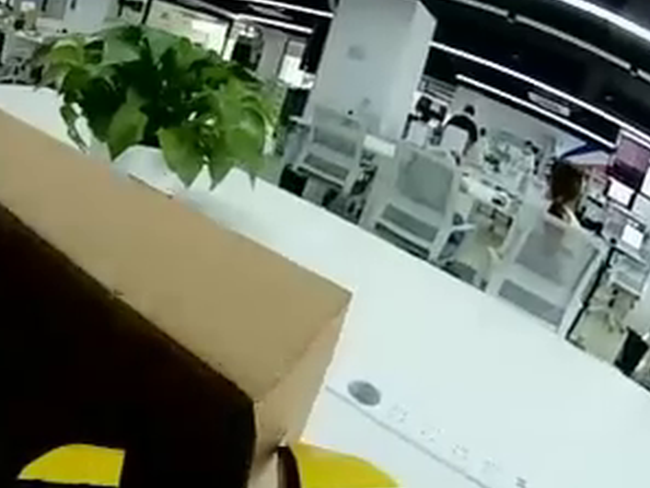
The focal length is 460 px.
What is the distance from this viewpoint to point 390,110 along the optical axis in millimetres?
5544

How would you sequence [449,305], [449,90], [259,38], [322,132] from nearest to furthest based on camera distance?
[449,305] → [322,132] → [259,38] → [449,90]

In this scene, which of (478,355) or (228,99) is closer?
(228,99)

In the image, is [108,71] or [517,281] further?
[517,281]

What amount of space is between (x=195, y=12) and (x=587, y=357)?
6090mm

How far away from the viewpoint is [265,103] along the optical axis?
0.68m

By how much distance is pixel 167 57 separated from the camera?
0.56m

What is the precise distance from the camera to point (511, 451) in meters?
0.48

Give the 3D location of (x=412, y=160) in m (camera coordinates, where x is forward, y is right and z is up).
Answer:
(2.802, 0.555, 0.500)

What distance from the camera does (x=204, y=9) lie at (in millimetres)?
5471

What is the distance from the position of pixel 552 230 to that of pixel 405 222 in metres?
0.96

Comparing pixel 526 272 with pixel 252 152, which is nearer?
pixel 252 152

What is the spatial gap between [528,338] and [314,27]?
567.0cm

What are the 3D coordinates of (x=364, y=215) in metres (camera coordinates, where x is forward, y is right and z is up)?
(3.020, 0.261, 0.182)

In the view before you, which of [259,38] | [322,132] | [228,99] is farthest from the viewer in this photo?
[259,38]

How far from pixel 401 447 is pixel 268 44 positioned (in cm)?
601.7

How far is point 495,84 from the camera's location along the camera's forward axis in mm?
6102

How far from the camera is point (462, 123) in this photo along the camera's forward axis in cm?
591.4

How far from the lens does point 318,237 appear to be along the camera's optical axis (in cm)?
92.3

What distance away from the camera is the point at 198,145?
2.033 ft

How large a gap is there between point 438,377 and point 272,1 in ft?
19.50

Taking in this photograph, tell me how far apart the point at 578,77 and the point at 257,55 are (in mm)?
4472

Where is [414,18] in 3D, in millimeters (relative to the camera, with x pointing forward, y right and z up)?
(5241, 1258, 2747)
